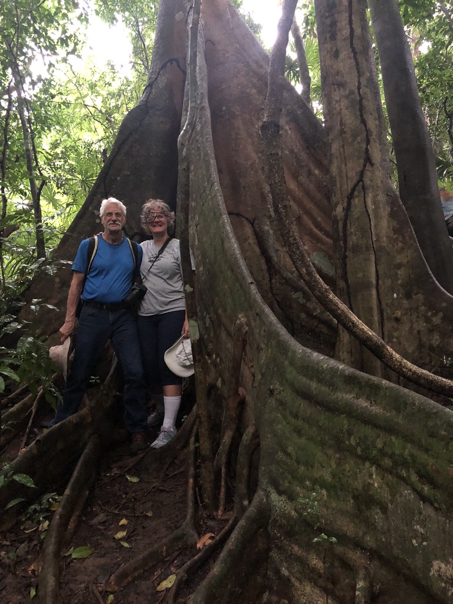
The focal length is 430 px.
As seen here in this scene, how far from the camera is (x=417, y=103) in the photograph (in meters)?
3.81

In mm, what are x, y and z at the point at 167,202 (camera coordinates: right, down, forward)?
(-637, -1069, 4668)

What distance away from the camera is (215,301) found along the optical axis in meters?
2.79

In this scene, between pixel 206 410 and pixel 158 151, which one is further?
pixel 158 151

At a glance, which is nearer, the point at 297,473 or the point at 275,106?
the point at 297,473

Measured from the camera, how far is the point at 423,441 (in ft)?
4.58

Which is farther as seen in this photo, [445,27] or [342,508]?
[445,27]

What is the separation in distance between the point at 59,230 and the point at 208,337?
9.10 ft

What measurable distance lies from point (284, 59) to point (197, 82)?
64.7 inches

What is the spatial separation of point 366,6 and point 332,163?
3.57ft

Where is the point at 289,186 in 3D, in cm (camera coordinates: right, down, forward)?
(60, -110, 415)

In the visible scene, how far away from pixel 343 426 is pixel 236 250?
4.18 feet

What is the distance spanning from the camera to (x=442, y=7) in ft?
24.5

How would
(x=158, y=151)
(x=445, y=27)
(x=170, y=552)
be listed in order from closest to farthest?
(x=170, y=552) → (x=158, y=151) → (x=445, y=27)

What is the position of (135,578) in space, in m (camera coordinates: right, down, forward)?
(-0.45, 1.38, 2.16)

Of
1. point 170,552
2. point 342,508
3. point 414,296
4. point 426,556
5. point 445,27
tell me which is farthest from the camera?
point 445,27

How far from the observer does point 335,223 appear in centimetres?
274

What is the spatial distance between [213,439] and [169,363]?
0.73m

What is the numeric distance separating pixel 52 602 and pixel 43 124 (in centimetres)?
587

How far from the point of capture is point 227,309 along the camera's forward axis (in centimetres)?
264

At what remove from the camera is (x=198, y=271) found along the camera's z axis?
2996 millimetres

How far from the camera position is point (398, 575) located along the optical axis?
1435mm

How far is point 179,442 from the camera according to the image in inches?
132
